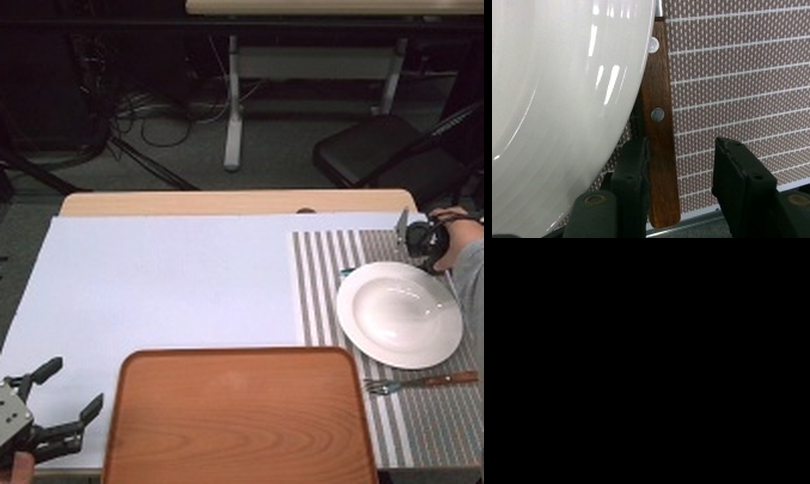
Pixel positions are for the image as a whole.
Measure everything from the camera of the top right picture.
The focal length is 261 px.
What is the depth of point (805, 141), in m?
0.153
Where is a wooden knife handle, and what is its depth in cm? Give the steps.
Location: (661, 149)
Edge pixels: (645, 123), (672, 121)
Span in the image = √((672 − 645)² + (123 − 121)²) = 27 px
Actual span ≈ 1.0 cm
Distance from the camera = focal length × actual span / span in the image = 261 × 1.0 / 27 = 9.7 cm
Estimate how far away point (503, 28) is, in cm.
7.4
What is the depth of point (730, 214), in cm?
8.2
